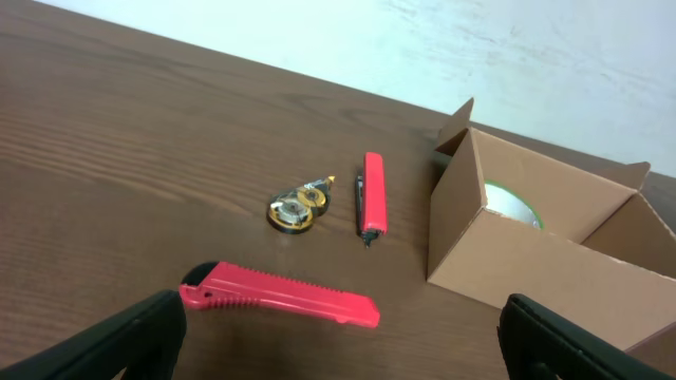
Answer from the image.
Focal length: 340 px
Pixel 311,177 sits 383 millimetres from the camera.
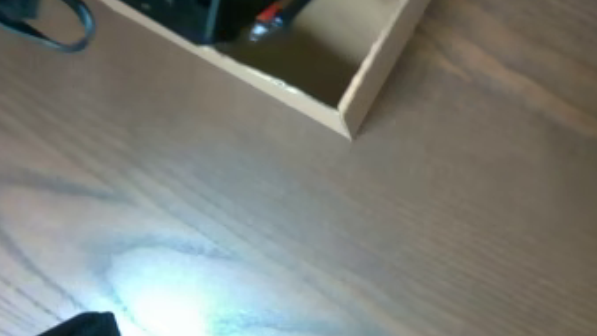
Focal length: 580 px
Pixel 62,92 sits 423 millimetres from the camera.
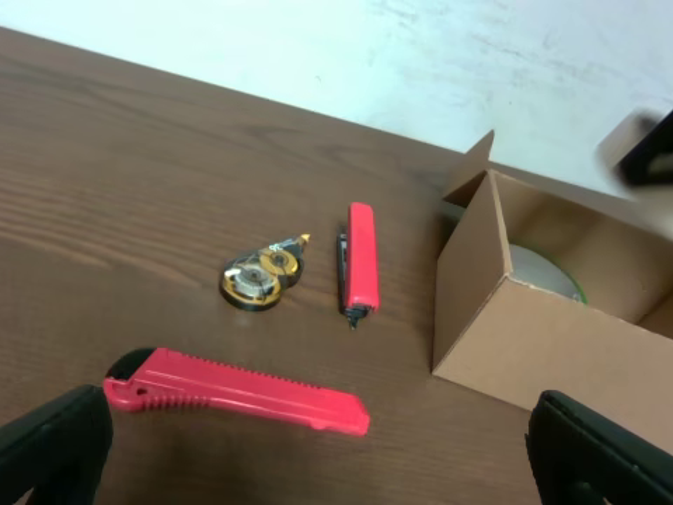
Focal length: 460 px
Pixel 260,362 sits 284 millimetres from the camera.
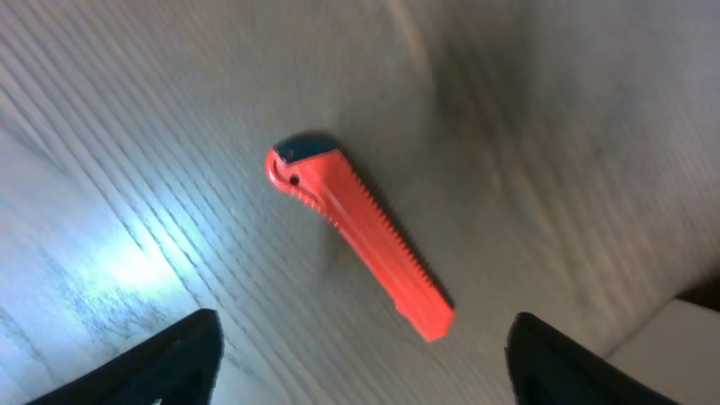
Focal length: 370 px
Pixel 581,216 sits 234 millimetres from the camera.
